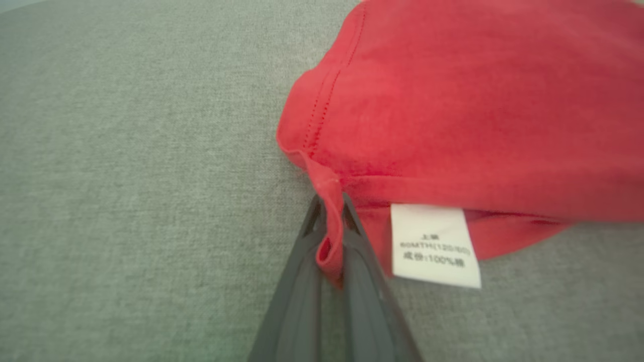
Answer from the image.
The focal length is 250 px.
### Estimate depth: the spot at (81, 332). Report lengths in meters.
0.078 m.

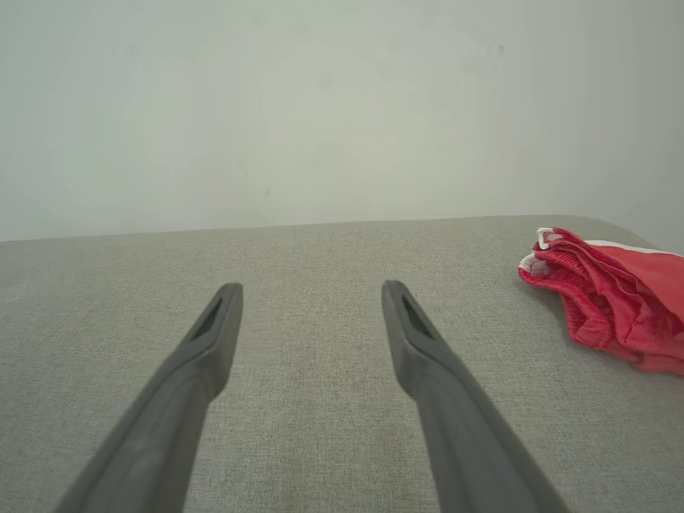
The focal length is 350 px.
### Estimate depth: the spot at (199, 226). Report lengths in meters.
0.664 m.

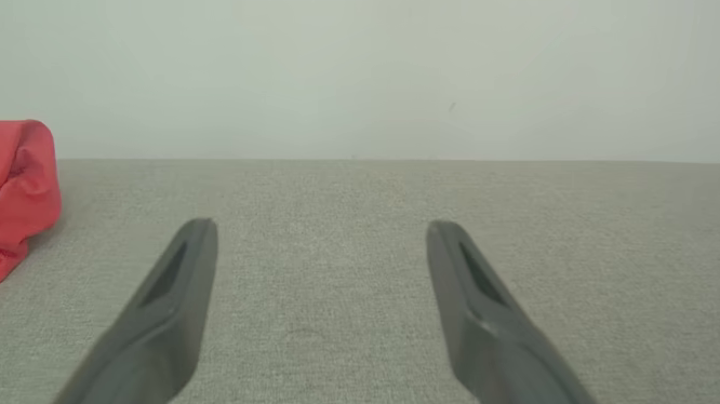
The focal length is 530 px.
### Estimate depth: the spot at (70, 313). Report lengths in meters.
0.267 m.

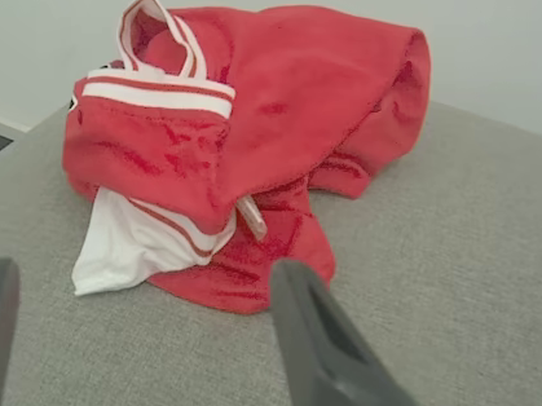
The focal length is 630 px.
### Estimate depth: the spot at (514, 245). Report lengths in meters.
0.353 m.

